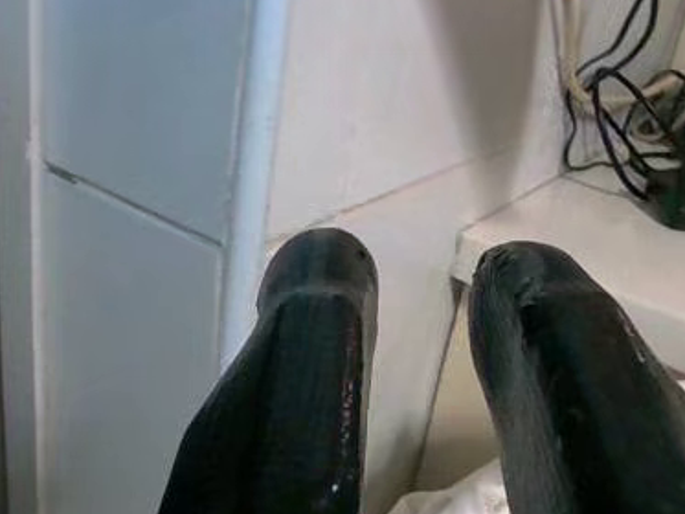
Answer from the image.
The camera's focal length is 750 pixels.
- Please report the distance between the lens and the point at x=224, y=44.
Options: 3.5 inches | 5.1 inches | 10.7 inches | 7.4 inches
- 10.7 inches
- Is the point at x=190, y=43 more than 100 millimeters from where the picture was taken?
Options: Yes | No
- Yes
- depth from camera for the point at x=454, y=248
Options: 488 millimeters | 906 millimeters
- 488 millimeters
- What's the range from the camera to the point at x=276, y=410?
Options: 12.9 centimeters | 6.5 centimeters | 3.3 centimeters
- 6.5 centimeters
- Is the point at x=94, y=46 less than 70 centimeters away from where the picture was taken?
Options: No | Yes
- Yes
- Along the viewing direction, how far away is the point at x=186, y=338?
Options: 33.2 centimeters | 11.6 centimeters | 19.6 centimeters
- 33.2 centimeters
